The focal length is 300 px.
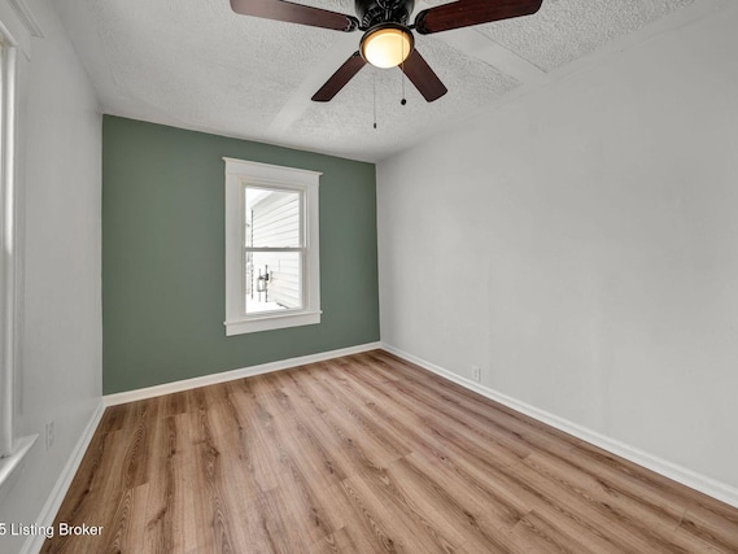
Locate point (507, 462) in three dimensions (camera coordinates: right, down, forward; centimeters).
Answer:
(89, 119, 192)

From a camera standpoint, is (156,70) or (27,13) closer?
(27,13)

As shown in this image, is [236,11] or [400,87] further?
[400,87]

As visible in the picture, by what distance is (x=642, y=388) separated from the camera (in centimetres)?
188

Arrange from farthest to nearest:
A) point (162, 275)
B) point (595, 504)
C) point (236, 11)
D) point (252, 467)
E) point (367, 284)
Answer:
point (367, 284) → point (162, 275) → point (252, 467) → point (595, 504) → point (236, 11)

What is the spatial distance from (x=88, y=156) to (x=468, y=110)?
3.11 m

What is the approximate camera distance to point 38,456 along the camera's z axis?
1.44 metres

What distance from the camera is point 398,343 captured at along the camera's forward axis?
401 cm

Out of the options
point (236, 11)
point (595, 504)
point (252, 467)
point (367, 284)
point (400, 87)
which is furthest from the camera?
point (367, 284)

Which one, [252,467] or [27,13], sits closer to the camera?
[27,13]

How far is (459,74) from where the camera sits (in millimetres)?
2179

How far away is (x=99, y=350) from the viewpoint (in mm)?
2638

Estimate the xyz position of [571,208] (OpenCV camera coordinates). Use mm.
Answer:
(1478, -501, 2183)

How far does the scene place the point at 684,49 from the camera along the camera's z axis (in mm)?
1679

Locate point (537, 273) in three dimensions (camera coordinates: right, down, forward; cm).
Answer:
(135, -3, 240)

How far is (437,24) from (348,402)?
8.87 ft

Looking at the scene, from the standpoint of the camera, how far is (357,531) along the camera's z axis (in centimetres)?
146

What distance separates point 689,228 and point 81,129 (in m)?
3.89

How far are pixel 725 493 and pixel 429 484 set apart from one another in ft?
5.09

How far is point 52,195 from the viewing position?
164 cm

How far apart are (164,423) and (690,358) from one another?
3.62 metres

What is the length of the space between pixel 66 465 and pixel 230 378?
1540mm

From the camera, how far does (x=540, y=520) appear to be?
1.50 m
